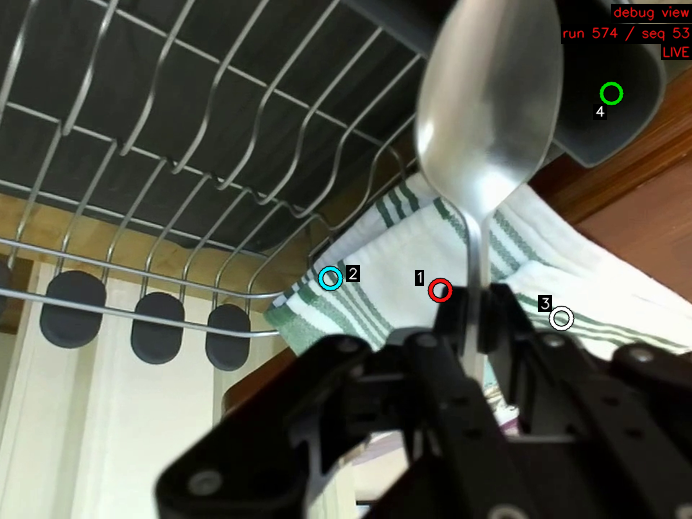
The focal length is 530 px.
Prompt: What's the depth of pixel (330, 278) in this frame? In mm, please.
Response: 383 mm

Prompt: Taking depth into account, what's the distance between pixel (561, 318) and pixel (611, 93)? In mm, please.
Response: 181 mm

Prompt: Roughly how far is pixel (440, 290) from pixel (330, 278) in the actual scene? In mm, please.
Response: 81 mm

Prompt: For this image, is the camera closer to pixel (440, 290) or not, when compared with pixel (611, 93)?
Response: no

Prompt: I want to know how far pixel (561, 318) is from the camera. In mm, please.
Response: 362 mm

